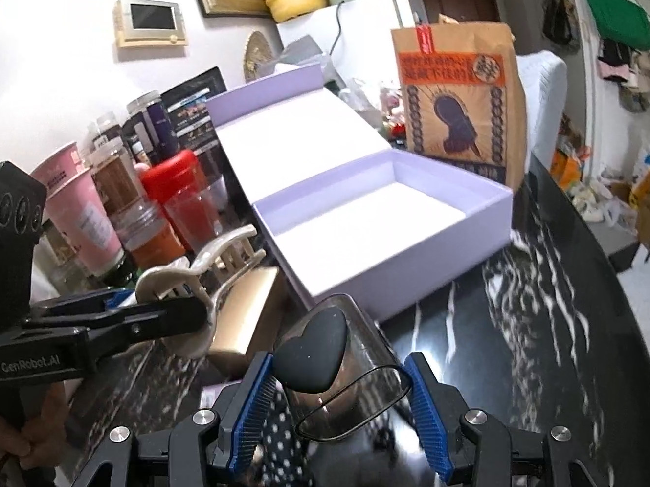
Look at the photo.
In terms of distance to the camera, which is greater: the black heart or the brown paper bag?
brown paper bag
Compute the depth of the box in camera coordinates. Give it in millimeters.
369
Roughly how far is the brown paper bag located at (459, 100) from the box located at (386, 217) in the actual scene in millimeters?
179
